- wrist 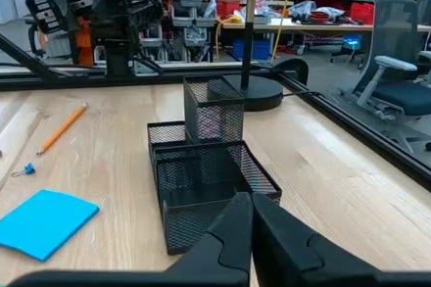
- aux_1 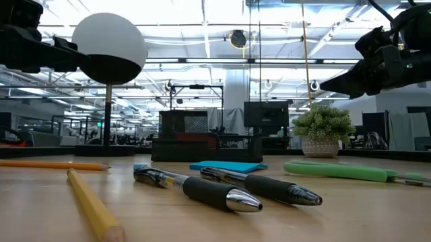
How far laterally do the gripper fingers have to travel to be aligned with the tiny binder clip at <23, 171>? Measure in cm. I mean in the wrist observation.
Left 24.8 cm

